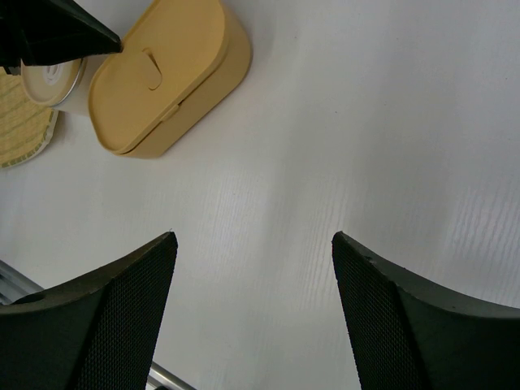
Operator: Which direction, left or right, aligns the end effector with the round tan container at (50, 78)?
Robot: I'd say left.
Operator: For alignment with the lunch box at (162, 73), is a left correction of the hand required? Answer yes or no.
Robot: yes
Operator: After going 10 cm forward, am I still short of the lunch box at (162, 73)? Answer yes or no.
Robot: yes
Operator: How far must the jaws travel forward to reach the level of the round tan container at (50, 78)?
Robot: It's 26 cm.
